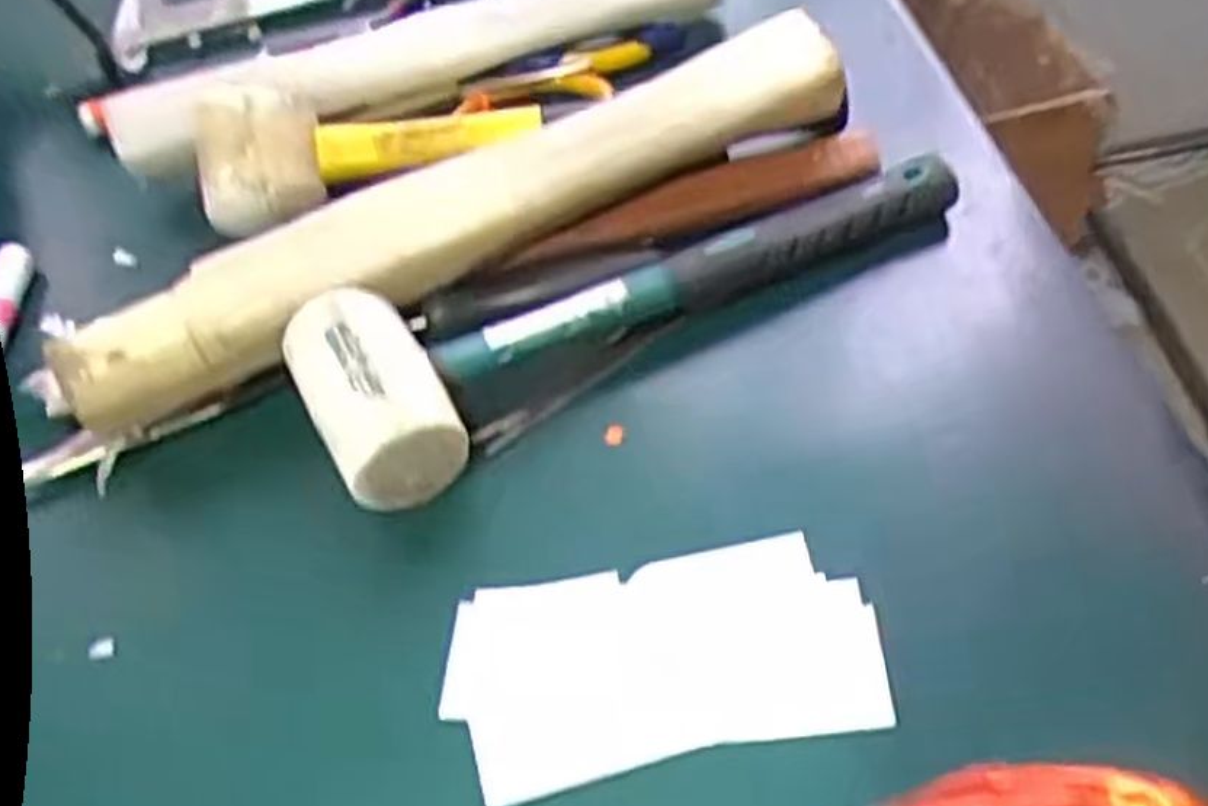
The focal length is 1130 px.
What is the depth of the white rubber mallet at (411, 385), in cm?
45.2
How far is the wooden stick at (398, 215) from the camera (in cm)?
44.9
